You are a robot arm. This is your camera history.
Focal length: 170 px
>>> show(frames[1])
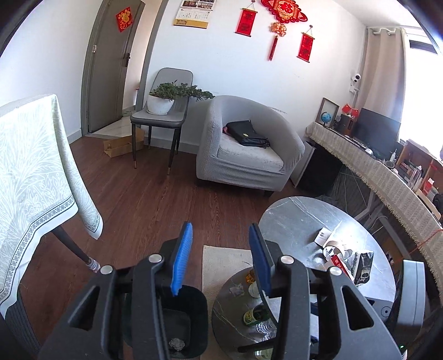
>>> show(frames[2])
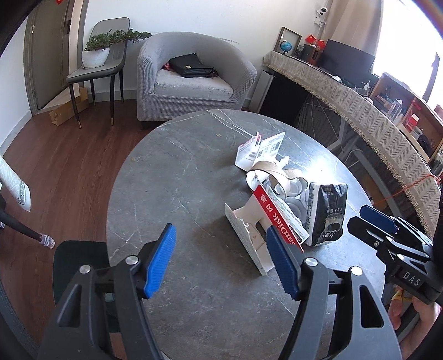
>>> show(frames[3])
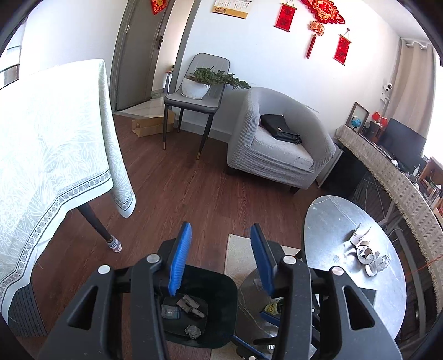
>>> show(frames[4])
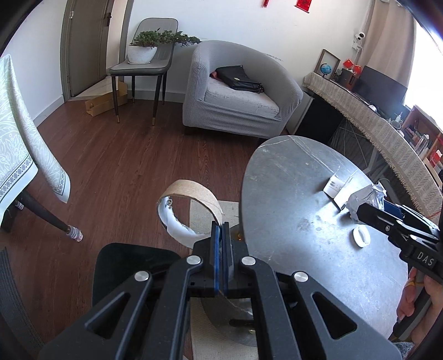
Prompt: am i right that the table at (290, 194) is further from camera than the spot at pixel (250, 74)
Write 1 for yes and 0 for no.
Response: 0

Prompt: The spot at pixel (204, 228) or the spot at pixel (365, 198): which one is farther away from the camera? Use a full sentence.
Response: Depth comparison of the spot at pixel (204, 228) and the spot at pixel (365, 198): the farther is the spot at pixel (204, 228).

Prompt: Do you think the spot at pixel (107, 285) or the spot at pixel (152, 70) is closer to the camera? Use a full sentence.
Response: Between the spot at pixel (107, 285) and the spot at pixel (152, 70), the one more in the foreground is the spot at pixel (107, 285).

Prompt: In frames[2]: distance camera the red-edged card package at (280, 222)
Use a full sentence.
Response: The distance from the camera to the red-edged card package at (280, 222) is 5.6in.

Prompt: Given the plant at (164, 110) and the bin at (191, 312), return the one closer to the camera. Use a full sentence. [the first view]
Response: From the camera's viewpoint, the closer of the plant at (164, 110) and the bin at (191, 312) is the bin.

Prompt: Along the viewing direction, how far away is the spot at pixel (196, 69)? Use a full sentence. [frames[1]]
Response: The range from the camera to the spot at pixel (196, 69) is 50.3in.

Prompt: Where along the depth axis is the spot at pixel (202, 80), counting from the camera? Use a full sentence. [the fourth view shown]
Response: The camera sees the spot at pixel (202, 80) at a depth of 30.7in.

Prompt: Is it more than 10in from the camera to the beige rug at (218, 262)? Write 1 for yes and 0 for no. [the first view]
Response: 1

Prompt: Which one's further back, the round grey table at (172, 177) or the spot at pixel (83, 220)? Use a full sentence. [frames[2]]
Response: Between the round grey table at (172, 177) and the spot at pixel (83, 220), the more distant from the lens is the spot at pixel (83, 220).

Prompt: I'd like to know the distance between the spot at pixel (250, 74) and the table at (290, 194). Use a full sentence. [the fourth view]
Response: As the crow flies, the spot at pixel (250, 74) to the table at (290, 194) is 49.7in.

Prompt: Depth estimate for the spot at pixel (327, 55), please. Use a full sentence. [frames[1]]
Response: The spot at pixel (327, 55) is at a depth of 44.0in.

